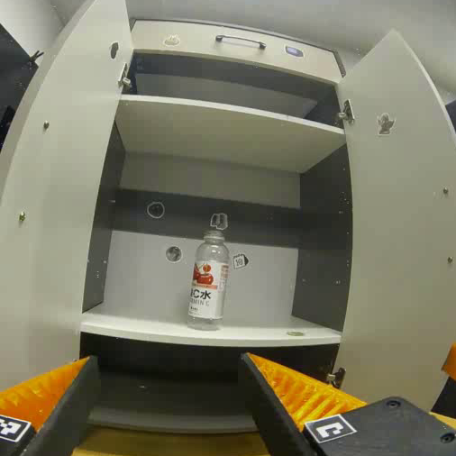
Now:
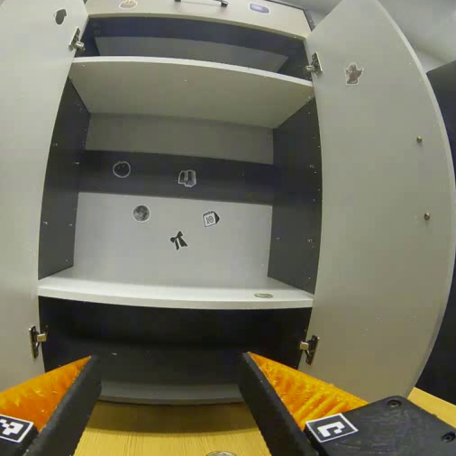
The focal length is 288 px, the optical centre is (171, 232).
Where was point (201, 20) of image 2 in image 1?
[240, 62]
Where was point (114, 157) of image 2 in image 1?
[148, 197]
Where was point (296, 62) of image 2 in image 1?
[327, 108]
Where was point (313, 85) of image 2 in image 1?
[344, 132]
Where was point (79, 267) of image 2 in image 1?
[109, 304]
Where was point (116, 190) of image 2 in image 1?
[150, 230]
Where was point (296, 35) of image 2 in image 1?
[328, 80]
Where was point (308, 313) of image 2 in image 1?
[336, 348]
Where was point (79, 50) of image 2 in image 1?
[126, 86]
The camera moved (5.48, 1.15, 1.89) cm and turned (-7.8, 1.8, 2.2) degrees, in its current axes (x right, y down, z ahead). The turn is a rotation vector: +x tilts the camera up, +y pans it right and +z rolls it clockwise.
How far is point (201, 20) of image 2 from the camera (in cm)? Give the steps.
Same point in image 1: (240, 62)
Lens distortion: too large to triangulate
Depth ≈ 41.8 cm
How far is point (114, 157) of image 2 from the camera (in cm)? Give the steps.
Same point in image 1: (148, 197)
Lens distortion: too large to triangulate
Depth ≈ 65.1 cm
